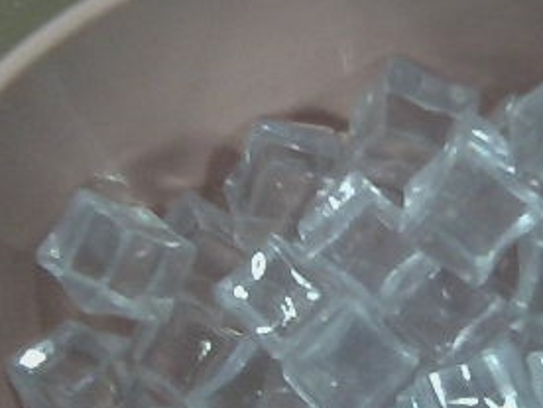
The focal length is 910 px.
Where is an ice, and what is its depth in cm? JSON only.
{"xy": [111, 253], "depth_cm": 19.4}
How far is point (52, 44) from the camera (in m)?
0.154
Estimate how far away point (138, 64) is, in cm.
17.5
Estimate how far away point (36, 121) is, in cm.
16.8
